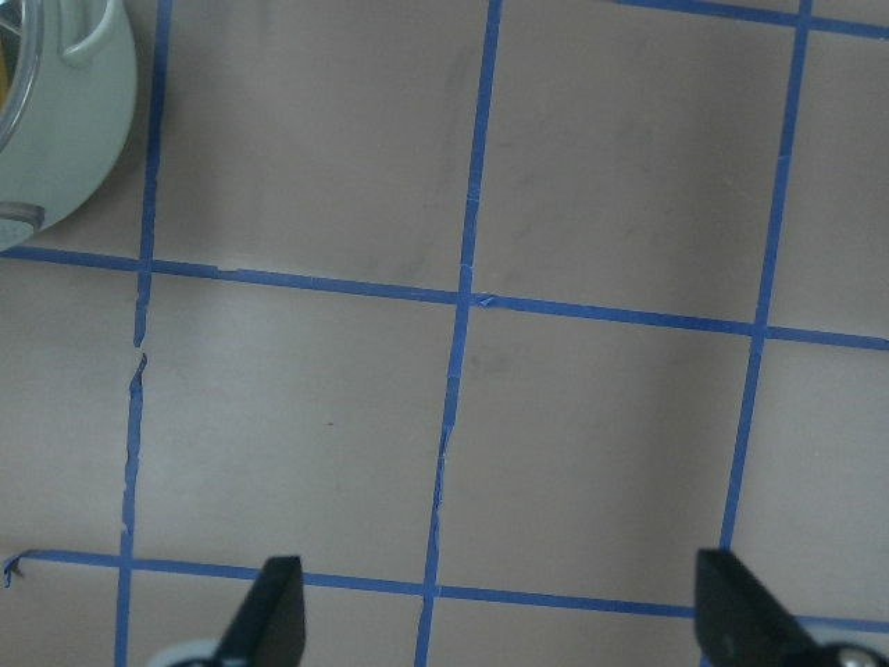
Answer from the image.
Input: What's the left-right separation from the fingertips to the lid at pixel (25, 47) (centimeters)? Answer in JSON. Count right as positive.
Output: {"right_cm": -23.9}
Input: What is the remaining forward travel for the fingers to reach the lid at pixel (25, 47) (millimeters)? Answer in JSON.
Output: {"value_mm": 200}
